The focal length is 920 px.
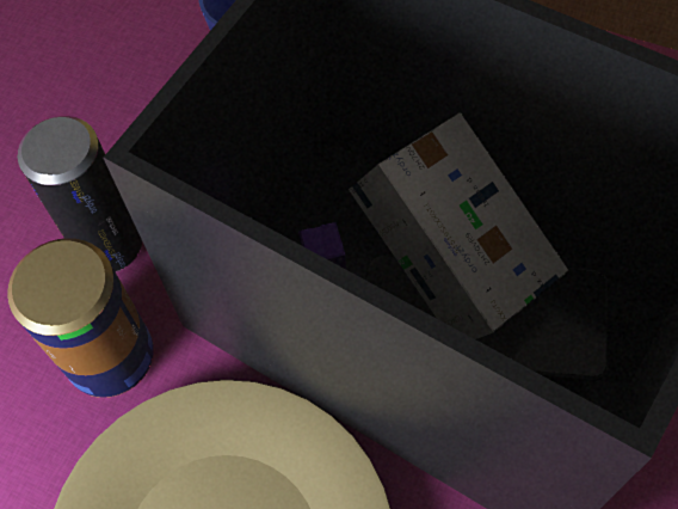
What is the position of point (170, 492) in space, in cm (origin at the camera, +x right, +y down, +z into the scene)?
(-11.4, 16.0, 60.5)

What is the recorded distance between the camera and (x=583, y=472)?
1.470 ft

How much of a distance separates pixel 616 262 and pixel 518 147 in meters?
0.115

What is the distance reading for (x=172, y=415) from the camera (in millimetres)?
619

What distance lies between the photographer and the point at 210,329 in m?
0.628

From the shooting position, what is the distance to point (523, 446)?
46.5 centimetres

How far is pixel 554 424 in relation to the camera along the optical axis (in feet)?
1.378

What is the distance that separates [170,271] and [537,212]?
0.261m

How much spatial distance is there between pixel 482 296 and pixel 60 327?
0.252 meters

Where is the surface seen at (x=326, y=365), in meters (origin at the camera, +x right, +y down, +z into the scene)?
(-0.007, 0.066, 0.544)

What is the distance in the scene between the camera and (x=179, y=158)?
20.70 inches

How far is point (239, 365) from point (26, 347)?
16.0 cm

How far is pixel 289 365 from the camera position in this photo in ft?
1.932

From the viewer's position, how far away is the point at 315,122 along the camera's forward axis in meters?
0.684

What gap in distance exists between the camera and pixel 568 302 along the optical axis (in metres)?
0.610

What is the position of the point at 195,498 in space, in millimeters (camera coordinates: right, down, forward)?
(-96, 163, 603)
